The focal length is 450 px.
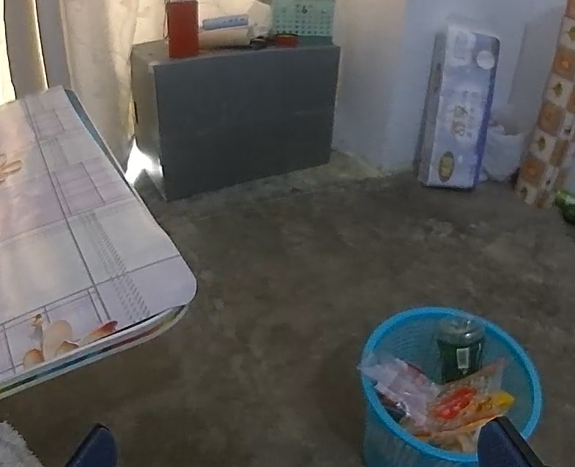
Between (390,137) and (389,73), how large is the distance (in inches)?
8.33

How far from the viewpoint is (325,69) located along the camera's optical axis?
1251 millimetres

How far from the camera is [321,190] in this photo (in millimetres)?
1332

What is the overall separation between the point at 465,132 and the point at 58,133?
117.0 cm

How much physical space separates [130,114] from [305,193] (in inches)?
23.02

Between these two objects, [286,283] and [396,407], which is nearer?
[396,407]

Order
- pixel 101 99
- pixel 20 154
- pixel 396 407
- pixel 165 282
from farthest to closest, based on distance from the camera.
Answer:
pixel 101 99, pixel 396 407, pixel 20 154, pixel 165 282

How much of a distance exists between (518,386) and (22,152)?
69.5 centimetres

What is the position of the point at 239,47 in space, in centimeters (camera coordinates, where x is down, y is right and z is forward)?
(-51.4, -13.0, 115.6)

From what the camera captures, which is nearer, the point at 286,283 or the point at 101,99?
the point at 286,283

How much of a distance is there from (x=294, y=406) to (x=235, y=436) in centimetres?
11.7

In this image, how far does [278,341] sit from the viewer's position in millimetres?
846

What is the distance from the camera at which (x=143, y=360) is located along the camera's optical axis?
788mm

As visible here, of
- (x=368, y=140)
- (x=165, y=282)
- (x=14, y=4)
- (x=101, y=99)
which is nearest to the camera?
(x=165, y=282)

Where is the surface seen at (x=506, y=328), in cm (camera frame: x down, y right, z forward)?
(19.7, 48.5, 89.6)

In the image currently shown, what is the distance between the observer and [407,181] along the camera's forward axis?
1417 mm

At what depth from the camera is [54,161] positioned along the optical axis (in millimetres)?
412

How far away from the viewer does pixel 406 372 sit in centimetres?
54.7

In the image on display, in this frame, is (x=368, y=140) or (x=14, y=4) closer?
(x=14, y=4)

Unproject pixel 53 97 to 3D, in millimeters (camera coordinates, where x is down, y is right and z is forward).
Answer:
(-209, -336, 573)

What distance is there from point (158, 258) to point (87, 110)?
3.423 feet

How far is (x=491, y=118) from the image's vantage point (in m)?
1.40

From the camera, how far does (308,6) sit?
118.9 cm
